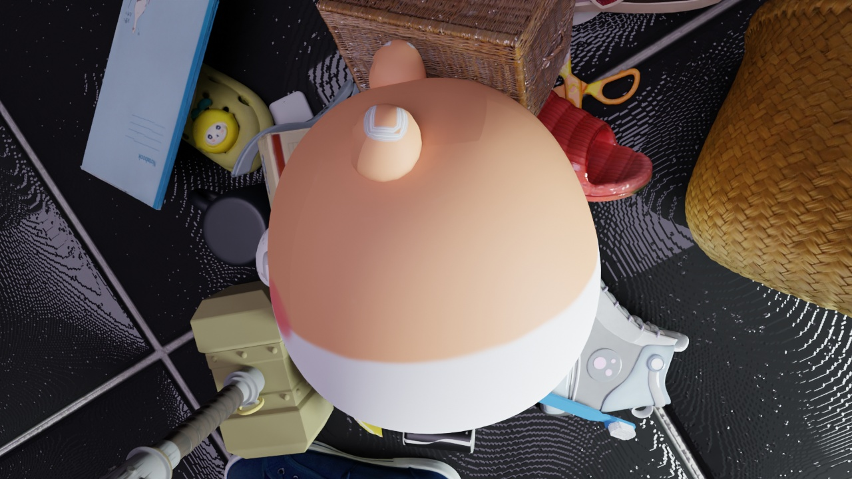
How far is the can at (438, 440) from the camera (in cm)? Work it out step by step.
Endpoints: (402, 441), (475, 441)
True size ~ 8.5 cm
Size in the image = 475 - 402 = 73 px
Focal length ~ 610 px
Distance from the camera = focal length * true size / size in the image = 610 * 8.5 / 73 = 71.0 cm
